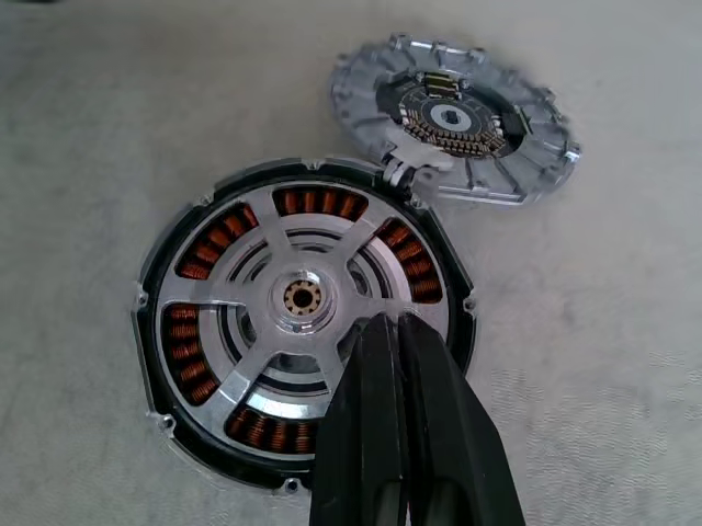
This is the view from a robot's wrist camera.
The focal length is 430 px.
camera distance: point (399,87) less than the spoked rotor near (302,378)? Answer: No.
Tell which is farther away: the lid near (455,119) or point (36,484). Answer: The lid near (455,119).
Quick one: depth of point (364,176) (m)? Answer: About 0.122 m.
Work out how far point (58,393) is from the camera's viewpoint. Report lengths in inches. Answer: About 5.0 in.
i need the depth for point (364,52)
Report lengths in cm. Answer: About 16.7 cm.
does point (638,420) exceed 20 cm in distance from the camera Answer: No.
